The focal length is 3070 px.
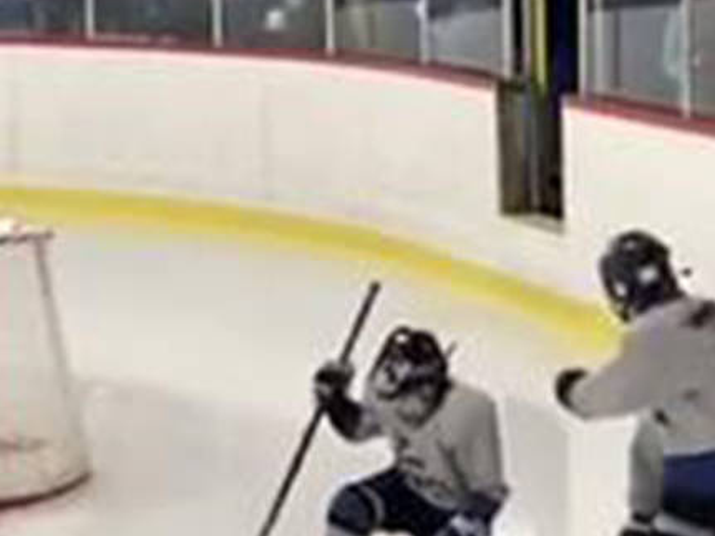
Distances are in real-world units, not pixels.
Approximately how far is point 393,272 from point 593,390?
6.38 meters

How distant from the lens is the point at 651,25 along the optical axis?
35.8 feet

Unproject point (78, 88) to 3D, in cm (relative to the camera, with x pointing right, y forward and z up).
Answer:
(-137, 1512, 88)

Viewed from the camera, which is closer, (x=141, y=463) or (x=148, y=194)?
(x=141, y=463)

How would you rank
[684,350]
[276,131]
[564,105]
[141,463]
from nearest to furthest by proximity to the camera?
[684,350]
[141,463]
[564,105]
[276,131]

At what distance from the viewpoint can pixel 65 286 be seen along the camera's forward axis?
1259cm

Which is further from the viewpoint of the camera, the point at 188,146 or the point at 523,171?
the point at 188,146

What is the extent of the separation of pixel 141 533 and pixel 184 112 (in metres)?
6.73

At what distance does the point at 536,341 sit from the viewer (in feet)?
36.1

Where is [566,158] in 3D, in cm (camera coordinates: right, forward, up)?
(77, 1134, 40)

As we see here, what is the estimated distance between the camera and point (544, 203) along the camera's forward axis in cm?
1194

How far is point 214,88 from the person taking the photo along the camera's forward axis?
1449cm

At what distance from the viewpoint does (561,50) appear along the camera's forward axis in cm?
1184

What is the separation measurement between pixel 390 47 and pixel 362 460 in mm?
4482

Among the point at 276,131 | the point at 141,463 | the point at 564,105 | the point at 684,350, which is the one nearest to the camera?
the point at 684,350

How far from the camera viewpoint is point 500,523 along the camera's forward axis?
8.14 m

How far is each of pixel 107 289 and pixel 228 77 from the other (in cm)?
221

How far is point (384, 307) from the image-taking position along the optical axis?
470 inches

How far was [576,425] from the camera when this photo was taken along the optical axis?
31.2 ft

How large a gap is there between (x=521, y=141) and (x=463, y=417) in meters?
5.31

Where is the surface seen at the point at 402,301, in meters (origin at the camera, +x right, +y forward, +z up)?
(0.18, 12.01, -0.13)

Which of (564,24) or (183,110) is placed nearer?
(564,24)

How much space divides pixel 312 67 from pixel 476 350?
10.9ft
